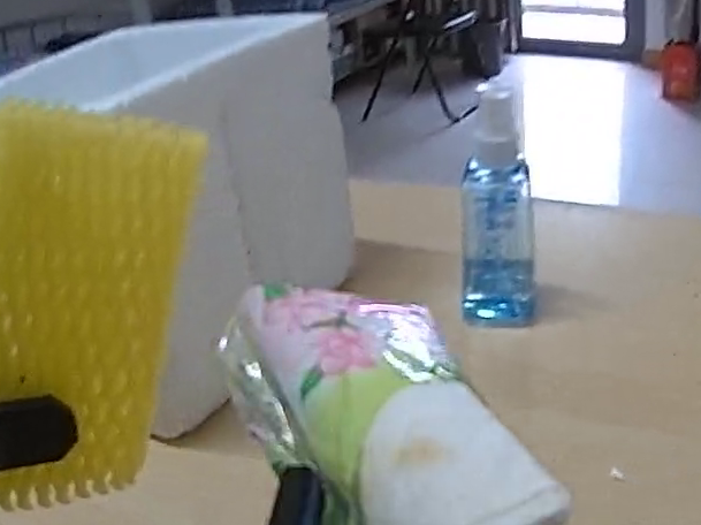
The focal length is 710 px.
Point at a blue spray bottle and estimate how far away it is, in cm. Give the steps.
Pixel: (497, 184)
Edges: (498, 80), (498, 324)
Apparent size = 324 − 80 = 244 px
Physical size ≈ 12.8 cm
Depth = focal length × physical size / apparent size = 710 × 12.8 / 244 = 37.2 cm
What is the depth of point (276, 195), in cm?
34.9
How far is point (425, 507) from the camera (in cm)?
9.0
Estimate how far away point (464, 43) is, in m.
3.087
